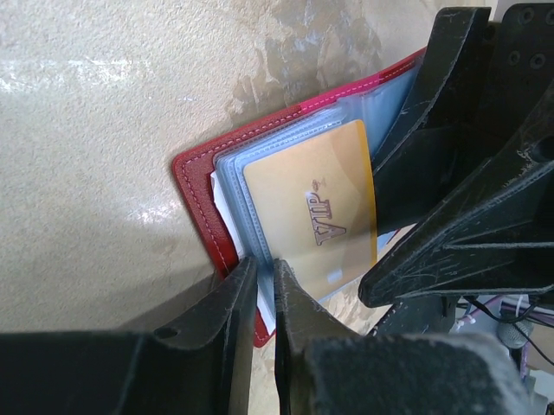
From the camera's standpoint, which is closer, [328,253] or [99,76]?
[99,76]

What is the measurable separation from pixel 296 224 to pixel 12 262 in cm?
9.5

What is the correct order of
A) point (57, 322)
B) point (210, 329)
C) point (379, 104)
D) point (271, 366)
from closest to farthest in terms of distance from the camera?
point (210, 329), point (57, 322), point (379, 104), point (271, 366)

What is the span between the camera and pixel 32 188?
0.297 ft

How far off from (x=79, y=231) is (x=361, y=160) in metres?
0.107

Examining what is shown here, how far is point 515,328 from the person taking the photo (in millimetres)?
659

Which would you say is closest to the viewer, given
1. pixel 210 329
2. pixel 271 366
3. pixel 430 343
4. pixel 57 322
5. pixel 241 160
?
pixel 430 343

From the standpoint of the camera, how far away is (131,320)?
0.385 feet

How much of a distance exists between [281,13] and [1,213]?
126 mm

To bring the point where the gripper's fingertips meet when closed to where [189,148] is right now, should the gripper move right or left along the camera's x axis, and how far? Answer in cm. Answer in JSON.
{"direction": "left", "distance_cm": 2.6}

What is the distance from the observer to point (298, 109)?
0.452ft

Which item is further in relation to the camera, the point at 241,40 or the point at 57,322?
the point at 241,40

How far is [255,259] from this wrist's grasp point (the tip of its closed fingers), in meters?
0.008

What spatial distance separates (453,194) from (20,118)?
0.448ft

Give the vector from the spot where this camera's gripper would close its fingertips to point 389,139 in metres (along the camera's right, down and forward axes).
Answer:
(0.058, -0.057, 0.008)

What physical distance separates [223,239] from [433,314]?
30.4 centimetres

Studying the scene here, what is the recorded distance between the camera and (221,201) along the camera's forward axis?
12.9cm

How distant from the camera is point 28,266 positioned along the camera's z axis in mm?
93

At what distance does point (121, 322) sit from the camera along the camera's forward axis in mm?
115

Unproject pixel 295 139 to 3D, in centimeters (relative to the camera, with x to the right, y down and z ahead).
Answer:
(0.5, -2.7, 13.1)

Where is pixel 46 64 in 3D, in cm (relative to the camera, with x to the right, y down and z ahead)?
(-6.3, -3.9, 8.8)

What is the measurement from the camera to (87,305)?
10.6 centimetres

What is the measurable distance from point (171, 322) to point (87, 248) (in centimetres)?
4.4

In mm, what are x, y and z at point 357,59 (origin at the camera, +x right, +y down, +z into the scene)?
(42, -86, 190)

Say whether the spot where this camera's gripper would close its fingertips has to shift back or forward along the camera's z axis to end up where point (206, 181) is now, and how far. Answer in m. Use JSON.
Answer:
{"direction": "back", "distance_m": 0.023}

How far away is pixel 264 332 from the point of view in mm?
163

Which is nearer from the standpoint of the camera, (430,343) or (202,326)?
(430,343)
